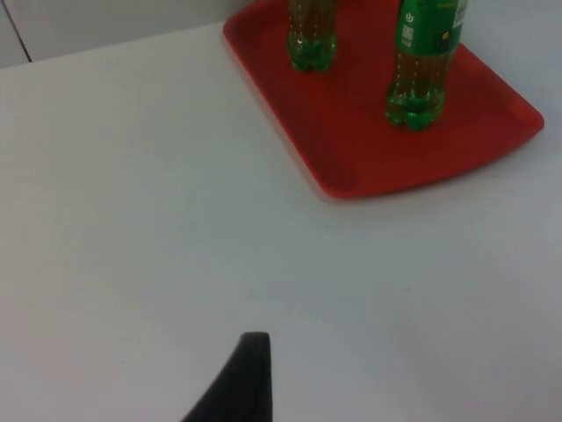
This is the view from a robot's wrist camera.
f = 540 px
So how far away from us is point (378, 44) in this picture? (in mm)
Estimated at 681 mm.

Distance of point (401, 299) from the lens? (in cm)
Roughly 44.4 cm from the viewpoint.

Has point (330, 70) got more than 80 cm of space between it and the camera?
nope

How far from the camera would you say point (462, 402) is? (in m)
The depth is 0.388 m.

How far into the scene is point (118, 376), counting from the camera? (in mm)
409 mm or so.

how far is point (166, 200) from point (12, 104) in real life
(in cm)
My estimate is 25.1 cm.

